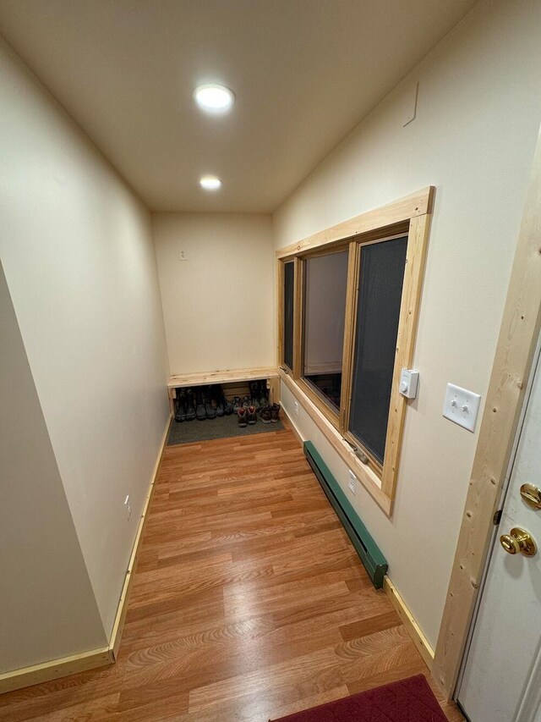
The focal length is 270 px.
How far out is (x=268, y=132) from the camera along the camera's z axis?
146 cm

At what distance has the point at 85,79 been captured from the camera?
1038 mm

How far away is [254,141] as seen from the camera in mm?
1555

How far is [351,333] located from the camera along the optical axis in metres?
1.71

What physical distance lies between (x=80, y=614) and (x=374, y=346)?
186cm

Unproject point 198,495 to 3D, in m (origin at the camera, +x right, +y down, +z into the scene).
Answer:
(-0.59, 1.09, 2.16)

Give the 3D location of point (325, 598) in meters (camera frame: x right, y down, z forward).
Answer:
(0.29, 1.27, 1.42)

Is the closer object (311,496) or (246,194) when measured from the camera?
(311,496)

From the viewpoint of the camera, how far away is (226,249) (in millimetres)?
3309

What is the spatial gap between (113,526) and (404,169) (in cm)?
216

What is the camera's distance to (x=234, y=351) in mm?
3682

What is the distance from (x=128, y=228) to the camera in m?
2.08

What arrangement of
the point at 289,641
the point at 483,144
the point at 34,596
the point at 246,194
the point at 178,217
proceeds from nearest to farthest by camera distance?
the point at 483,144 < the point at 34,596 < the point at 289,641 < the point at 246,194 < the point at 178,217

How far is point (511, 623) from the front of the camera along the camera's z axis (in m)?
0.81

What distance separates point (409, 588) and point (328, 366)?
1.57 meters

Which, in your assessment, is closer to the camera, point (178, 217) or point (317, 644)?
point (317, 644)

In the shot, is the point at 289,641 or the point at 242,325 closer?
the point at 289,641

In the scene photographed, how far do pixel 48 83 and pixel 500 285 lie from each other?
1800 mm

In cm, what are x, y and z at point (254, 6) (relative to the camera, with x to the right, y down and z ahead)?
(-5, -102, 77)

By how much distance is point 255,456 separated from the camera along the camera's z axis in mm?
2635

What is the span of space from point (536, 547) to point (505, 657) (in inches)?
17.5

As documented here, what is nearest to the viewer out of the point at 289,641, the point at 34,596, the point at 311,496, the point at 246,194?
the point at 34,596

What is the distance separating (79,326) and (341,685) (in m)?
1.90
